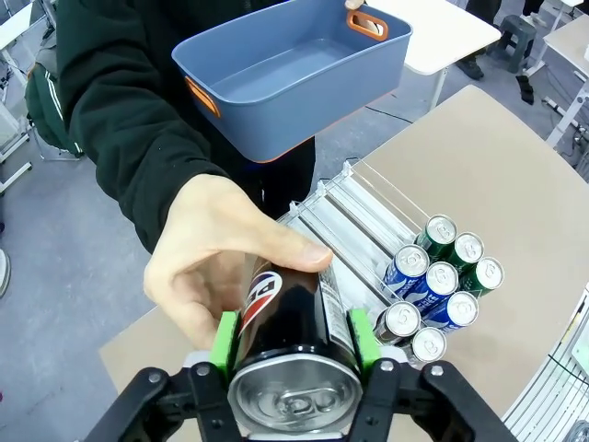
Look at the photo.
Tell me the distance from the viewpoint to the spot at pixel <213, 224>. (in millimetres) The camera is 205 mm from the spot at pixel <213, 224>.
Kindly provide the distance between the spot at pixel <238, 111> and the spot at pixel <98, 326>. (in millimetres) Around 1605 mm, point to point.
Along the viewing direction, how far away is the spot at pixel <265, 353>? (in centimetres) It's about 10.7 cm away.
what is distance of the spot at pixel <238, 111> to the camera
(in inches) 12.5 in or so.
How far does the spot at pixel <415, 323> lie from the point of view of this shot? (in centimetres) The depth is 43.7 cm.
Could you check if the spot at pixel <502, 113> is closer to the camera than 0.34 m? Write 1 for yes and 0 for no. 0
